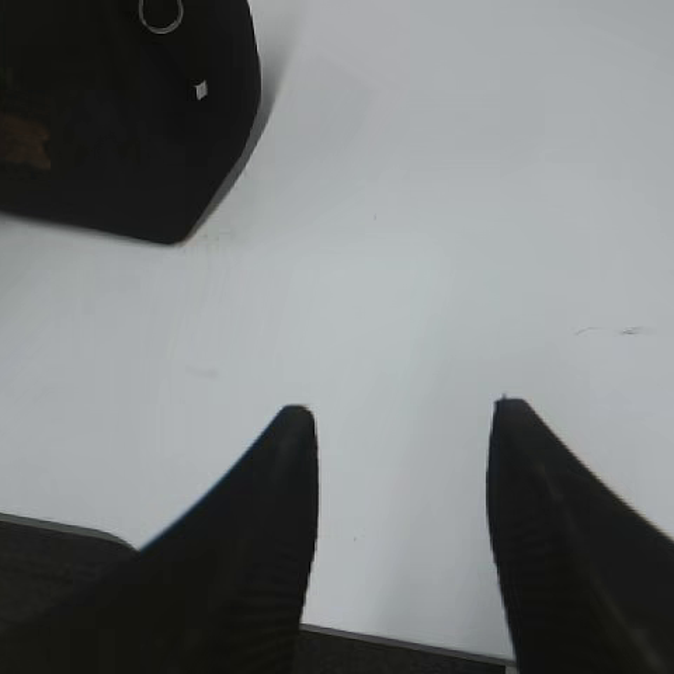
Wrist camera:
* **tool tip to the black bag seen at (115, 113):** 13.2 in
